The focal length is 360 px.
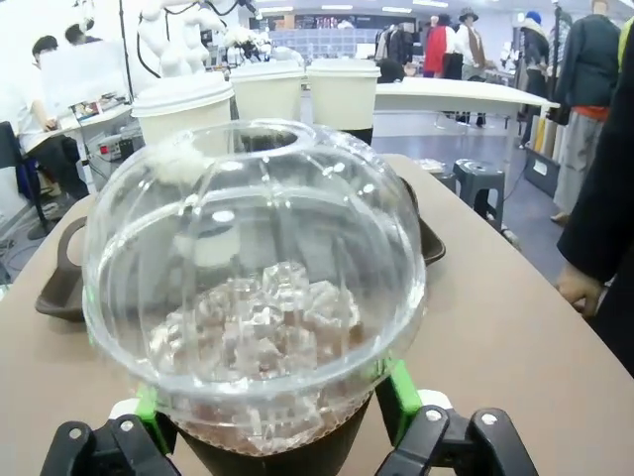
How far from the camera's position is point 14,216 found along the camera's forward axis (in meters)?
2.71

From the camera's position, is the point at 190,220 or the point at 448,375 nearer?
the point at 190,220

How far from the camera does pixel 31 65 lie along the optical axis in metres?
1.75

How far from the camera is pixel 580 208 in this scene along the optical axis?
39.1 cm

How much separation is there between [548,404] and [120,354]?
249mm

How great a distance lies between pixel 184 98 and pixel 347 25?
5.54 metres

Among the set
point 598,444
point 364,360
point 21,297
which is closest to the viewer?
point 364,360

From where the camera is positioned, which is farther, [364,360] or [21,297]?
[21,297]

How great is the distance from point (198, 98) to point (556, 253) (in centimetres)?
221.4

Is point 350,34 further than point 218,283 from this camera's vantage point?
Yes

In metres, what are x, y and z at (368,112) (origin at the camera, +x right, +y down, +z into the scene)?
(0.059, -0.158, 0.398)

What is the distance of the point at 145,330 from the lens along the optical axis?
7.8 cm

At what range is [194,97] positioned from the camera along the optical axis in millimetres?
244

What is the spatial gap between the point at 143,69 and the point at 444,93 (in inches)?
72.32

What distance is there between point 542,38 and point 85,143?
13.262 ft

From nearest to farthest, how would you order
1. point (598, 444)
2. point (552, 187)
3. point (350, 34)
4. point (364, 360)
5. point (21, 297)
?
1. point (364, 360)
2. point (598, 444)
3. point (21, 297)
4. point (552, 187)
5. point (350, 34)

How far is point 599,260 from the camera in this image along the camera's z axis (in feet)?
1.18

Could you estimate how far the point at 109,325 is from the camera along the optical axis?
3.03 inches

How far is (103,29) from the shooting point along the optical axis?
1.70 metres

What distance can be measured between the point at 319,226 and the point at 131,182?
5.4cm

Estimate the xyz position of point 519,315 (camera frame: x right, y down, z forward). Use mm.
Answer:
(171, 58, 268)

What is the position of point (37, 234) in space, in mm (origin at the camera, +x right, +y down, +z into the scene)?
(-2419, -111, 2432)

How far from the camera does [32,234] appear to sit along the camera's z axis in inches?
96.06
